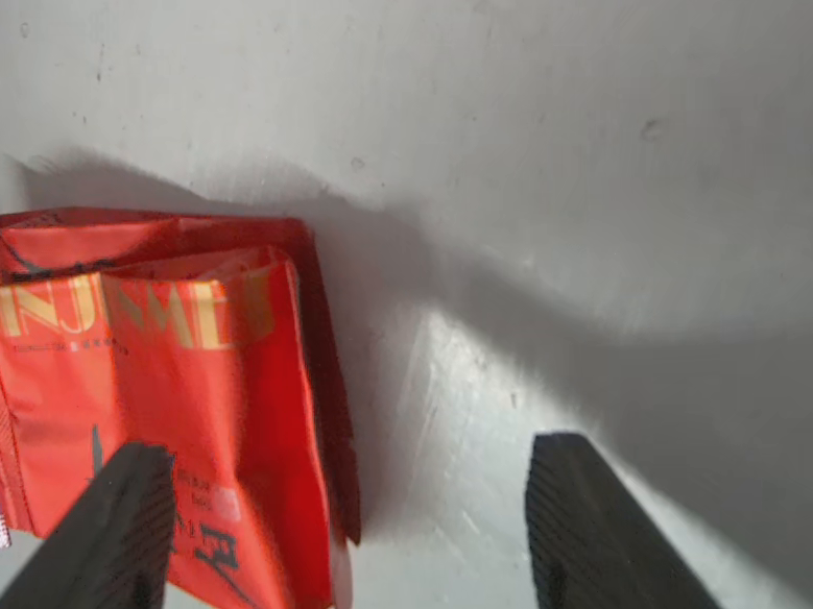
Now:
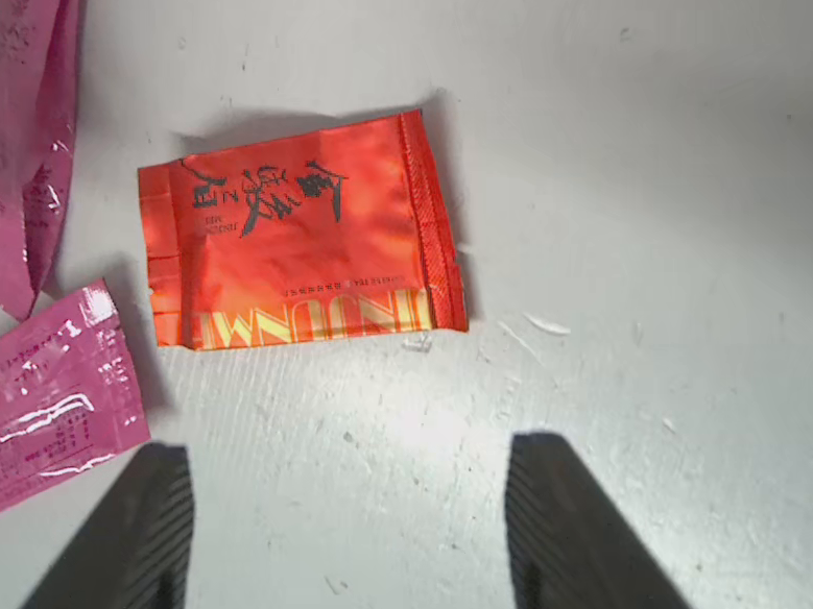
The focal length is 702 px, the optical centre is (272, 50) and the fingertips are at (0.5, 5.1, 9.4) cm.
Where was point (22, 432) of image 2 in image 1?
out of view
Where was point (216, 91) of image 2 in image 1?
[67, 105]
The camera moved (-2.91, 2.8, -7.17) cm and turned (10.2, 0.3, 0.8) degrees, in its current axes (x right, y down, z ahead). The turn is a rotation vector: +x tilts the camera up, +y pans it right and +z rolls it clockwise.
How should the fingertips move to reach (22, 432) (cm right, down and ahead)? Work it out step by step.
Match in image 1: out of view, so can't triangulate
Depth by eye ≈ 25.7 cm
Right of the camera ≈ -9.2 cm
Down from the camera ≈ 13.1 cm
From the fingertips = (right, down, depth) − fingertips = (-9.2, 13.1, 25.7) − (0.5, 5.1, 9.4) = (-9.7, 8.0, 16.3) cm
Would the fingertips close on that exact spot? no
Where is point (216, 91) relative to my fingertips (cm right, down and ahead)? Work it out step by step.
Match in image 1: (67, 105)
Lens distortion: small
With the camera's turn undone = (67, 105) rotated by (-10.2, -0.3, -0.8) degrees = (58, 237)
Parallax in x = 58 − 216 = -158 px
Pixels from centre = 58 − 272 = -214 px
Depth = (focal length × move right − pixels from centre × move ahead) / parallax = (702 × (-2.91) − (-214) × (-7.17)) / (-158) = (-2042.82 − 1534.38) / (-158) = -3577.2 / (-158) = 22.6 cm
Right of the camera = (x − centre x) × depth / focal length = (216 − 272) × 22.6 / 702 = -1.8 cm
Down from the camera = (y − centre y) × depth / focal length = (91 − 50) × 22.6 / 702 = 1.3 cm
From the fingertips = (right, down, depth) − fingertips = (-1.8, 1.3, 22.6) − (0.5, 5.1, 9.4) = (-2.3, -3.8, 13.2) cm
Would the fingertips close on that exact spot? no
